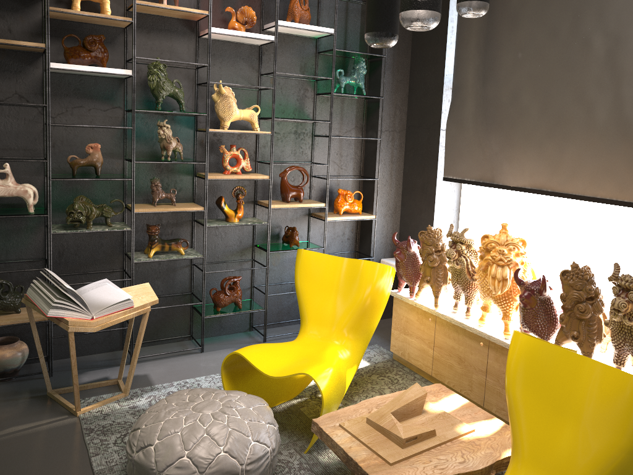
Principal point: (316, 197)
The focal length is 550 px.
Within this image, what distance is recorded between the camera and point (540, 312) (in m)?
2.83

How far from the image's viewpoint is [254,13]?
400cm

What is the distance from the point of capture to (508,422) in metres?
3.11

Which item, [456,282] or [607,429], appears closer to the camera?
[607,429]

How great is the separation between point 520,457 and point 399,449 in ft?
1.66

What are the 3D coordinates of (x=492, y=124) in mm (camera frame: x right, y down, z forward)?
(1255, -520, 3887)

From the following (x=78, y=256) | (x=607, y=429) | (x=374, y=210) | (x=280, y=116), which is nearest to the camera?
(x=607, y=429)

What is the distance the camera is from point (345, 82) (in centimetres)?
440

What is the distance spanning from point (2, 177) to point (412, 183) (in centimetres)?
308

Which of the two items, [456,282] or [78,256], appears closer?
[456,282]

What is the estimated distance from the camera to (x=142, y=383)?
11.4ft

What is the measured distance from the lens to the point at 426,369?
3673 millimetres

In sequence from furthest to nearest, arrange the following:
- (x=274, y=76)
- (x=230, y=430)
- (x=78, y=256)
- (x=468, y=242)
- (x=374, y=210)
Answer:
1. (x=374, y=210)
2. (x=274, y=76)
3. (x=78, y=256)
4. (x=468, y=242)
5. (x=230, y=430)

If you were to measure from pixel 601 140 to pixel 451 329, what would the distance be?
57.0 inches

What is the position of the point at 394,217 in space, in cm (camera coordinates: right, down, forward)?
(69, 17, 483)

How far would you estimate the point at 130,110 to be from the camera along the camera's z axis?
3.66m

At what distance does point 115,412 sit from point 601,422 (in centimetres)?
249

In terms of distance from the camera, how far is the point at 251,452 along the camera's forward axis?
2301 millimetres

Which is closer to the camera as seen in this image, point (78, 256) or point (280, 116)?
point (78, 256)

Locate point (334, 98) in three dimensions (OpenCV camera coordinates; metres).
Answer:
(0.15, -0.84, 4.59)

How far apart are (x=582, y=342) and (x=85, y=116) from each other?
10.7 ft

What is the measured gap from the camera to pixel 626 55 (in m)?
3.08

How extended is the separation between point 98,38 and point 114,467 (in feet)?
8.18
